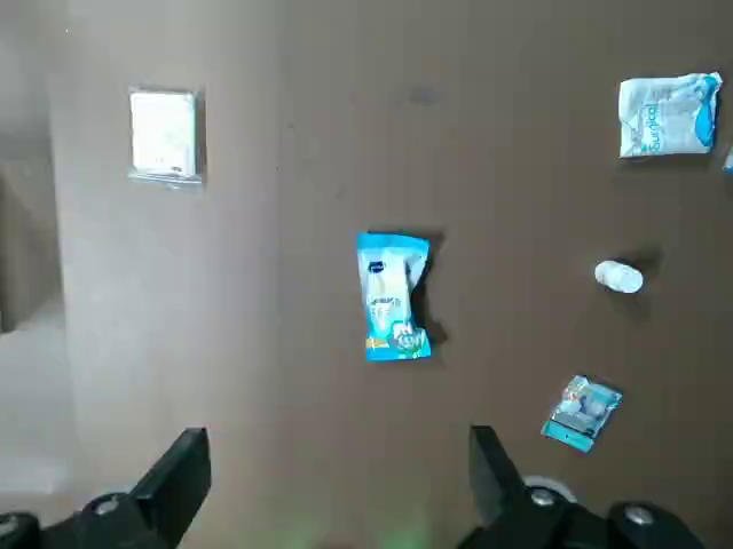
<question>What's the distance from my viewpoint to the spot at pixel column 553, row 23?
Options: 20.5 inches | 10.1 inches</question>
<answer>20.5 inches</answer>
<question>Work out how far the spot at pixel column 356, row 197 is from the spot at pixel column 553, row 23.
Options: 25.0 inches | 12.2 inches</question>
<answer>12.2 inches</answer>
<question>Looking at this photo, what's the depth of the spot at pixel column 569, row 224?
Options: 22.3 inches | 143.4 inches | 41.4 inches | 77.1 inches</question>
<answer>22.3 inches</answer>
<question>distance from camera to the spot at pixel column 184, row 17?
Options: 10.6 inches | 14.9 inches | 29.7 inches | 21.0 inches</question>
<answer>21.0 inches</answer>
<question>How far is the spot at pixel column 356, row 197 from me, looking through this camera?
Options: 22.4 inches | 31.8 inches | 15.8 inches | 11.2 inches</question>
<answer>22.4 inches</answer>
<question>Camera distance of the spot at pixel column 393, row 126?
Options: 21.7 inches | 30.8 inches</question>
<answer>21.7 inches</answer>
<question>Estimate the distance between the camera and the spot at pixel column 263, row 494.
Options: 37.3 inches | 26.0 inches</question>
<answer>26.0 inches</answer>
